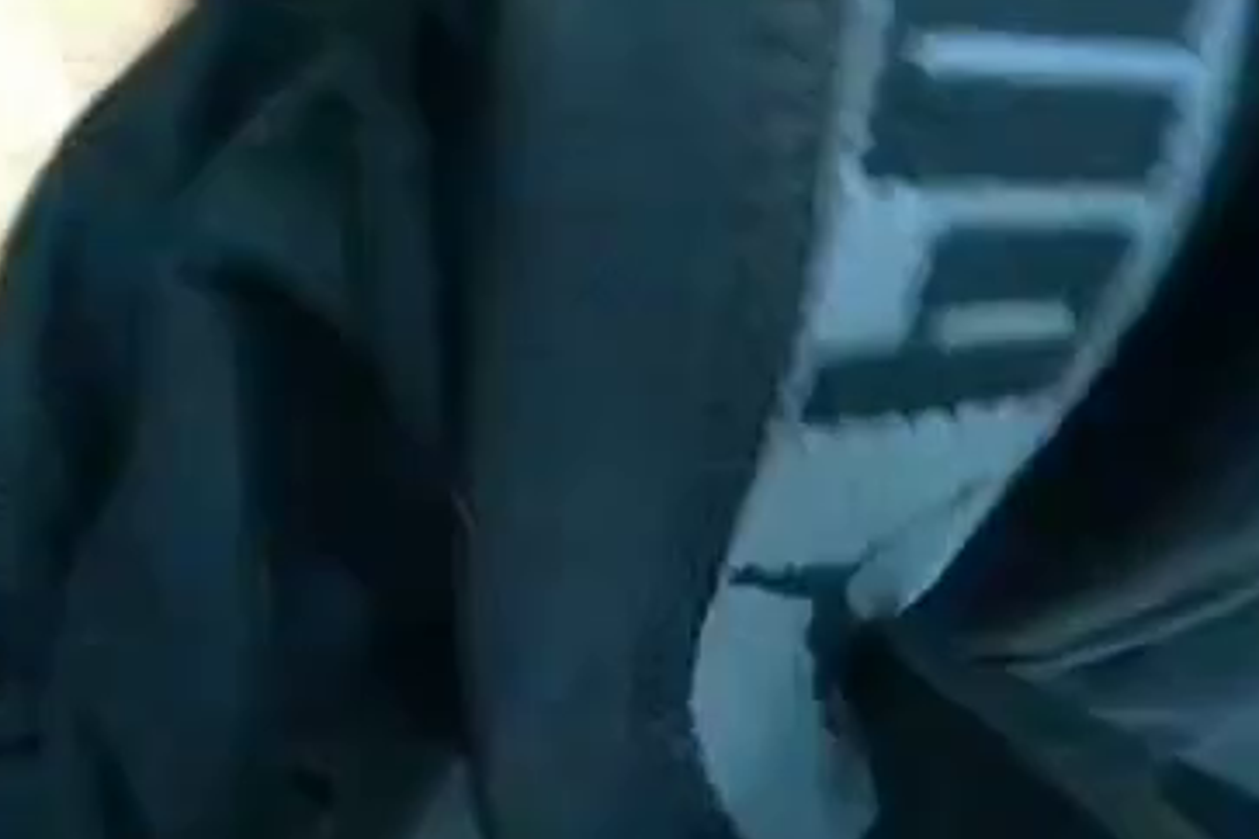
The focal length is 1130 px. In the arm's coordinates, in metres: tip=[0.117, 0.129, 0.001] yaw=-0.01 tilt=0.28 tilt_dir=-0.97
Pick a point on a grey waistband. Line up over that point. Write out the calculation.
Grey waistband: at (775, 684)
Spot straight below the gripper: (718, 684)
Error right in the picture: about 0.000 m
Error up in the picture: about 0.012 m
Picture right, in the arm's axes = (cos(yaw), sin(yaw)) = (cos(-0.01), sin(-0.01)) = (1.000, -0.010)
Picture up, in the arm's axes = (-sin(yaw), cos(yaw)) = (0.010, 1.000)
Move = error right * picture right + error up * picture up = 0.000 * (1.000, -0.010) + 0.012 * (0.010, 1.000) = (0.000, 0.012) m
Target = tip + move = (0.117, 0.129) + (0.000, 0.012) = (0.117, 0.141) m
Length of the move = sqrt(0.000^2 + 0.012^2) = 0.012 m
Already lined up (within 0.02 m)? 0.012 < 0.02, so yes
